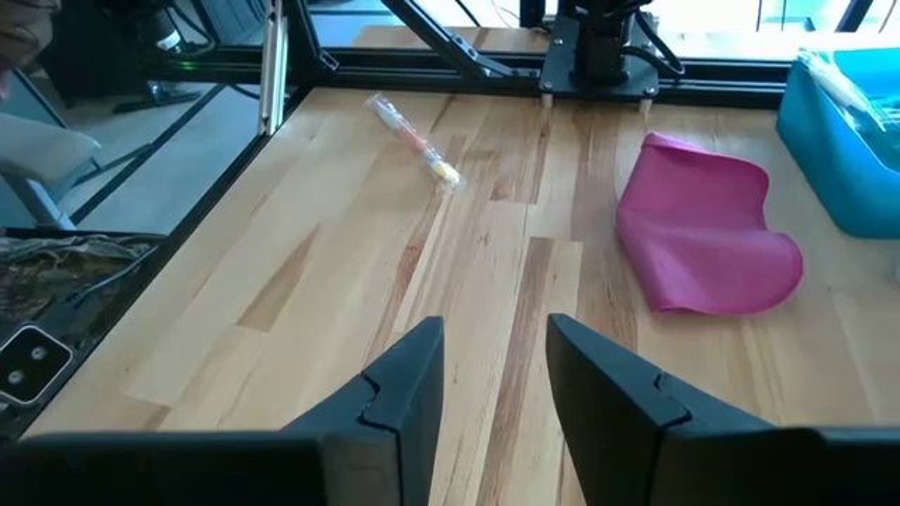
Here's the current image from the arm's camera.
| the blue bin at pixel (851,180) z-depth | 348 mm |
| the blue bin at pixel (851,180) lateral displacement | right by 290 mm |
